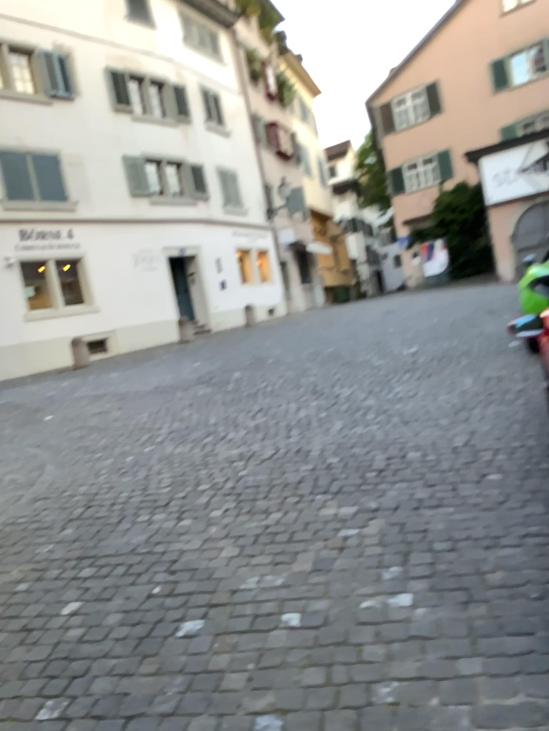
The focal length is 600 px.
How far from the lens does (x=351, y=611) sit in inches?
92.4

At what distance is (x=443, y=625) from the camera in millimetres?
2154

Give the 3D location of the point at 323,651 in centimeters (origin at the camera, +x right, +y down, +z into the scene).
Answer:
(18, 105, 214)

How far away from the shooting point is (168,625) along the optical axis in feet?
8.26

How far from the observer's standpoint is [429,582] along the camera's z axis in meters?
2.44

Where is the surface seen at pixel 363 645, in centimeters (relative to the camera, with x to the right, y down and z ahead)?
(32, 102, 212)

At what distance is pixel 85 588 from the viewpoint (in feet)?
9.86

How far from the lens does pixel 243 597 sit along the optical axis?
2623mm

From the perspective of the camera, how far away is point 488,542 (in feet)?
8.78

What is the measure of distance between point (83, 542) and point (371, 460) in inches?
75.8

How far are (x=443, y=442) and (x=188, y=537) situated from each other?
1.85m

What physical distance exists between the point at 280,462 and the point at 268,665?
7.71 ft

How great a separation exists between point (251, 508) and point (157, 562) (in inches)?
28.5

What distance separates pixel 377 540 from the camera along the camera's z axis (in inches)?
114

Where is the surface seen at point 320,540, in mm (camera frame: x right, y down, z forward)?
(238, 922, 3031)

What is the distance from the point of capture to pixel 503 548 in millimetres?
2609
